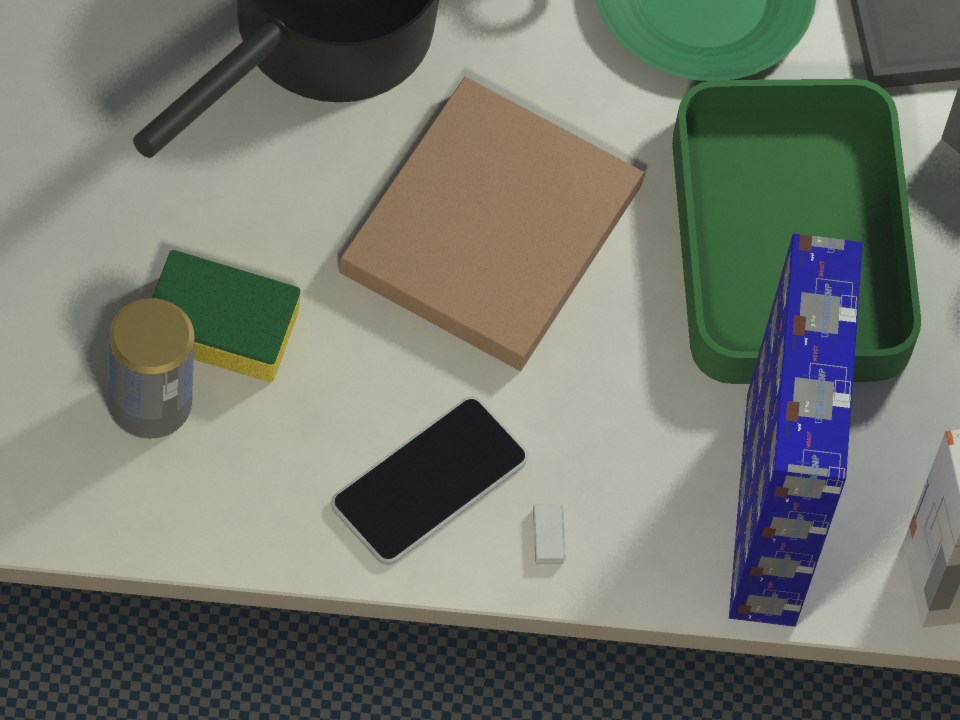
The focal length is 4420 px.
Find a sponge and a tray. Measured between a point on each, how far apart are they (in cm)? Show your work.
Sponge: pixel (231, 313), depth ≈ 352.3 cm
Tray: pixel (779, 188), depth ≈ 365.3 cm
Difference across the image ≈ 45.7 cm
Depth difference = 365.3 - 352.3 = 13.0 cm
Distance = sqrt(difference across the image^2 + depth difference^2) = sqrt(45.7^2 + 13.0^2) = 47.5 cm
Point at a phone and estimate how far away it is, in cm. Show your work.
Pixel: (429, 481)
Edge pixels: (355, 535), (502, 426)
Size in pixels = sqrt((502 - 355)^2 + (535 - 426)^2) = 183 px
Physical size ≈ 15.2 cm
Depth = focal length * physical size / size in pixels = 4420 * 15.2 / 183 = 367.1 cm
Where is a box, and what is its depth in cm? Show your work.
Pixel: (491, 223)
Edge pixels: (404, 165), (579, 279)
Size in pixels = sqrt((579 - 404)^2 + (279 - 165)^2) = 209 px
Physical size ≈ 17.4 cm
Depth = focal length * physical size / size in pixels = 4420 * 17.4 / 209 = 368.0 cm
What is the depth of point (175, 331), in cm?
341.8
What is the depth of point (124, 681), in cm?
410.7
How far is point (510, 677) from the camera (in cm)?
413.7
